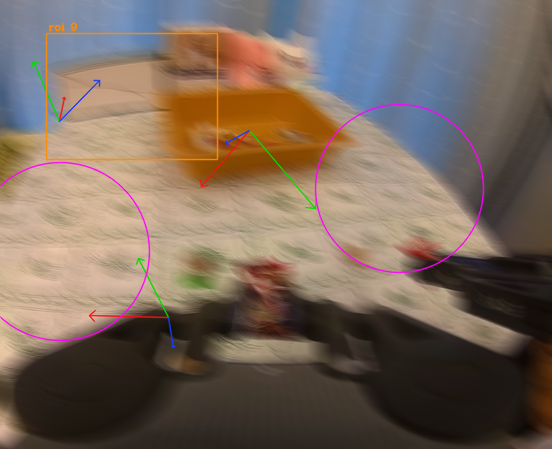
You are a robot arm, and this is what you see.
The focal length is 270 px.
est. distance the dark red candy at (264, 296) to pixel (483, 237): 443 mm
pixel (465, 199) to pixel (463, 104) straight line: 462 mm
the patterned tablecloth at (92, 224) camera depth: 279 mm
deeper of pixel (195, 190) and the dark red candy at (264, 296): pixel (195, 190)
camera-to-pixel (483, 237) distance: 380 mm
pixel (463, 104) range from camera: 862 mm
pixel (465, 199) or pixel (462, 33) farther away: pixel (465, 199)
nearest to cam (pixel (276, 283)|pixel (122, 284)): pixel (276, 283)
